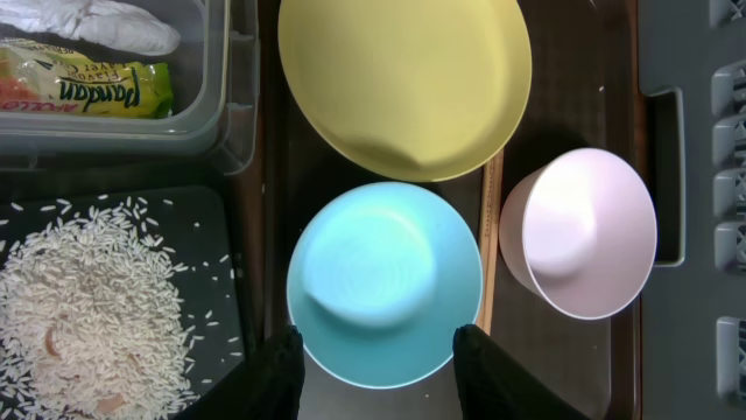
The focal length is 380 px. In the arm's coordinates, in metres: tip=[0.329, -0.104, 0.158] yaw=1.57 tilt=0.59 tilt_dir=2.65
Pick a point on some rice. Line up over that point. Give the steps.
Rice: pixel (94, 334)
Going straight down, the gripper lands at: (302, 278)
Offset right in the picture ≈ -0.113 m
Offset up in the picture ≈ -0.031 m
Picture right, in the arm's axes = (cos(yaw), sin(yaw)) = (cos(1.57), sin(1.57)) = (0.001, 1.000)
Picture up, in the arm's axes = (-sin(yaw), cos(yaw)) = (-1.000, 0.001)
Move = offset right * picture right + offset up * picture up = -0.113 * (0.001, 1.000) + (-0.031) * (-1.000, 0.001) = (0.031, -0.113) m
New position = tip + move = (0.329, -0.104) + (0.031, -0.113) = (0.360, -0.217) m
Distance to move = sqrt(0.031^2 + (-0.113)^2) = 0.117 m
Lined up before the move (within 0.02 m)? 0.117 >= 0.02, so no
